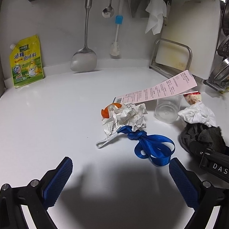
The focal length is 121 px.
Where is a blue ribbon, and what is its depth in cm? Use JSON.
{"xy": [152, 148], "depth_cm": 16.9}
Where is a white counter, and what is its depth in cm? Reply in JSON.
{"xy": [32, 120], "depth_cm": 20.5}
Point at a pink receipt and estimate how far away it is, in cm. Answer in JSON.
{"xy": [160, 89], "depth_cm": 24.0}
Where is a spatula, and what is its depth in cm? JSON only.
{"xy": [84, 57], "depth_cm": 34.7}
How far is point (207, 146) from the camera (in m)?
0.160
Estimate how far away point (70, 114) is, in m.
0.231
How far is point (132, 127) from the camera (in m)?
0.180
